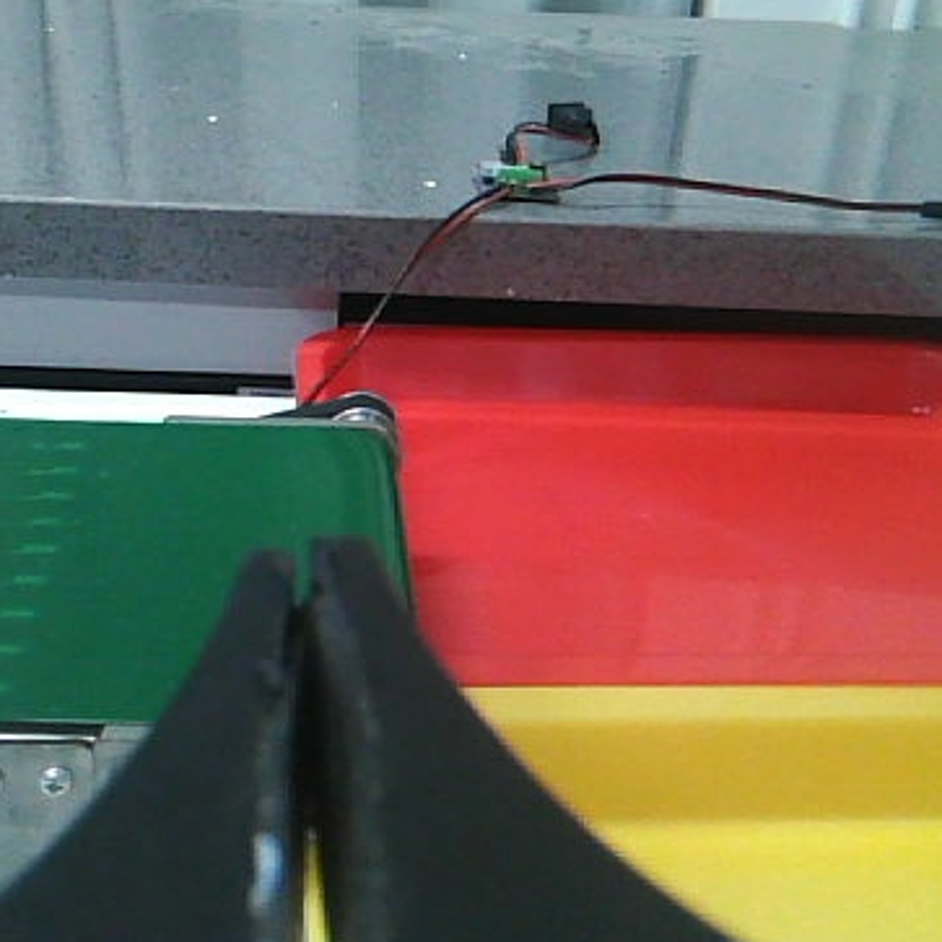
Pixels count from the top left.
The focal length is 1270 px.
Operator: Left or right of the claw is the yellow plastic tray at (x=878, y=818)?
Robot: To bring the tool in line with the yellow plastic tray at (x=878, y=818), nudge it right.
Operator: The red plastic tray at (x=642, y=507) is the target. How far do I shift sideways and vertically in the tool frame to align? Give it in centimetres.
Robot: The alignment correction needed for the red plastic tray at (x=642, y=507) in gripper coordinates is 13.5 centimetres to the right and 19.2 centimetres down.
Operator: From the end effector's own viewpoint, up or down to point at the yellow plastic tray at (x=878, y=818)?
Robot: To be aimed dead at the yellow plastic tray at (x=878, y=818), I should move in my camera view down.
